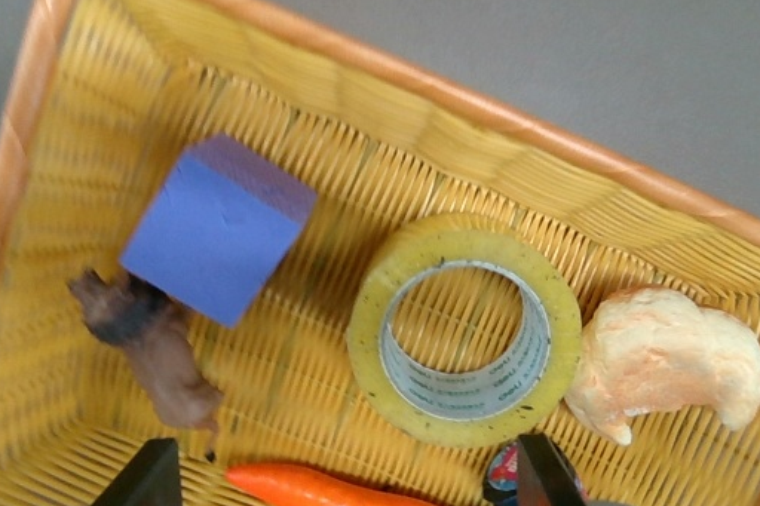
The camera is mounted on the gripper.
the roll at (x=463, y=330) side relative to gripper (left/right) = Right.
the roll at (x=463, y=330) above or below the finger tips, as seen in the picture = Above.
